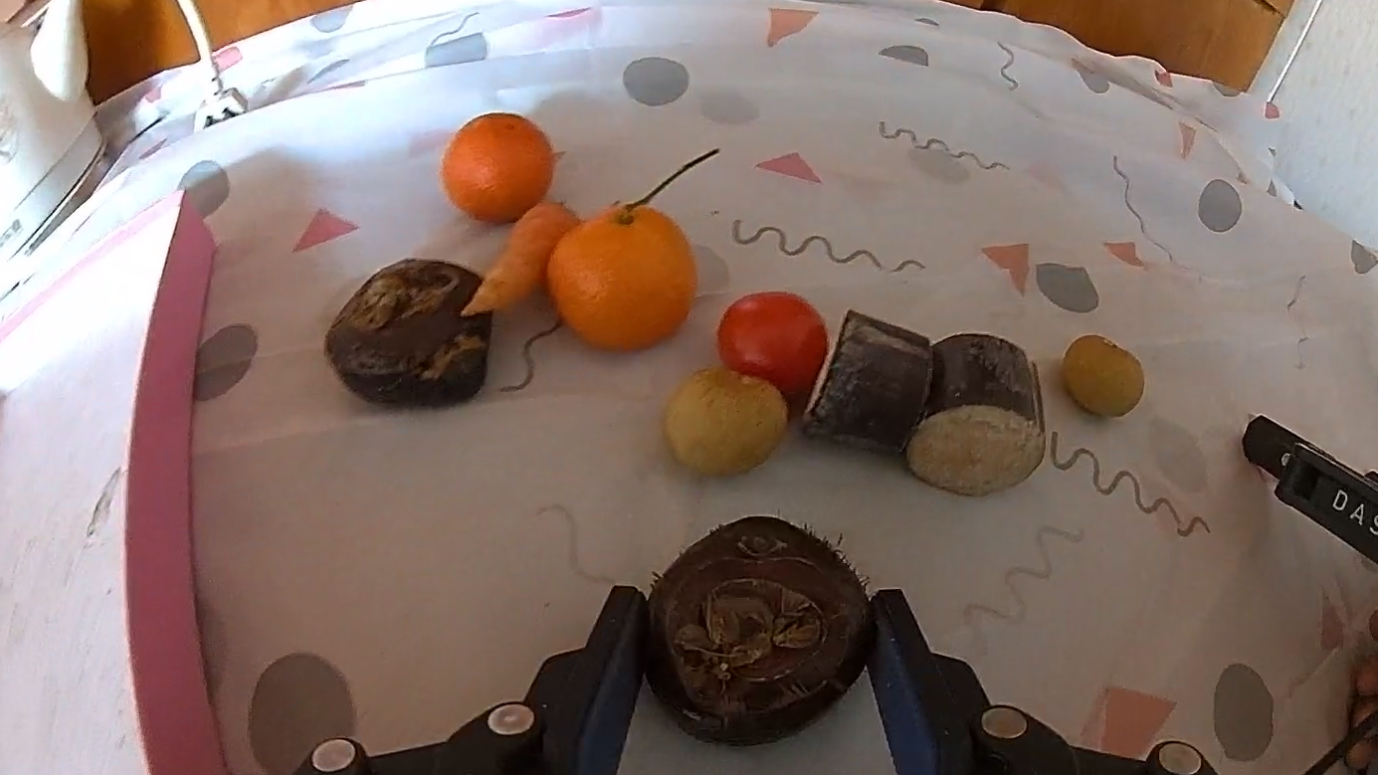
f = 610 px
Euclidean distance the dark round fruit at x=761, y=622 to the red fruit at x=772, y=335:
74 millimetres
true width of the dark round fruit at x=761, y=622:
43 millimetres
the red fruit at x=772, y=335 distance from viewpoint:
151 millimetres
